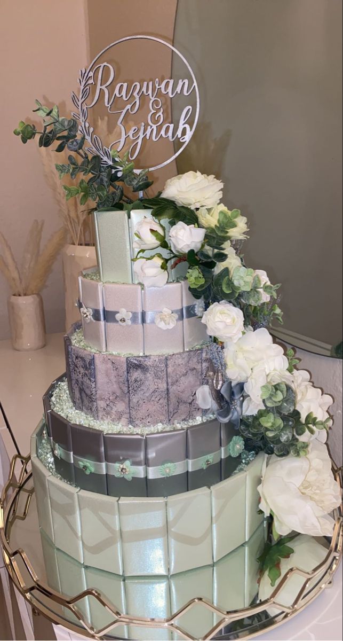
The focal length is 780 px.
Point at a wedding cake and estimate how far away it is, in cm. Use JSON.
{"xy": [176, 390], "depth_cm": 85.7}
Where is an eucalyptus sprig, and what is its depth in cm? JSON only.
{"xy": [89, 165], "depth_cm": 85.8}
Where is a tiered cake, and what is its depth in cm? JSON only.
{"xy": [141, 439], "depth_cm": 83.3}
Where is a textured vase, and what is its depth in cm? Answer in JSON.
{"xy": [71, 275], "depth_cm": 145.6}
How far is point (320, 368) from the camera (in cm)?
103.8
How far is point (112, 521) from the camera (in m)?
0.846
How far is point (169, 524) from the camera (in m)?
0.843
